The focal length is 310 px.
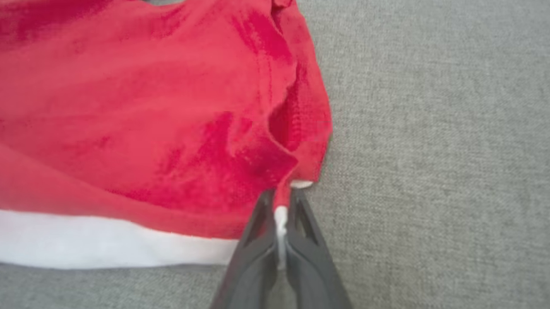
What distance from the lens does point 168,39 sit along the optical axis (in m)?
0.168

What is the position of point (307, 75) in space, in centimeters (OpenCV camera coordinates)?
(1.4, -3.4, 14.0)

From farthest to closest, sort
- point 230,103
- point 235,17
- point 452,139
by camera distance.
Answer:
point 235,17 > point 230,103 > point 452,139

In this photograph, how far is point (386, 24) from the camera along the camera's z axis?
16.2 cm

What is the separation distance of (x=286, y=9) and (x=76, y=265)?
0.497 ft

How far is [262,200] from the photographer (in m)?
0.095

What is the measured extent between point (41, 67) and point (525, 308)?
0.736 feet

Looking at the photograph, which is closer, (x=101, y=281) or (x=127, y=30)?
(x=101, y=281)

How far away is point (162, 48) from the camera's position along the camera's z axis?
163 millimetres

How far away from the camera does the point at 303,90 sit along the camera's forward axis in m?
0.134

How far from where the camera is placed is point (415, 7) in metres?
0.170

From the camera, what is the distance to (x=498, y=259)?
0.083m

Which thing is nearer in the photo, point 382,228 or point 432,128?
point 382,228

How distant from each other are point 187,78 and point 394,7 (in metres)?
0.117

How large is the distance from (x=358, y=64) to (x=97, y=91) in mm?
121

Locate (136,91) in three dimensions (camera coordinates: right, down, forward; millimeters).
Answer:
(-63, -29, 148)

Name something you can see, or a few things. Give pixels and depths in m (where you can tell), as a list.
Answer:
- cloth (78,110): 0.146 m
- white strip (282,210)

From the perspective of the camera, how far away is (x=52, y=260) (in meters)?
0.108
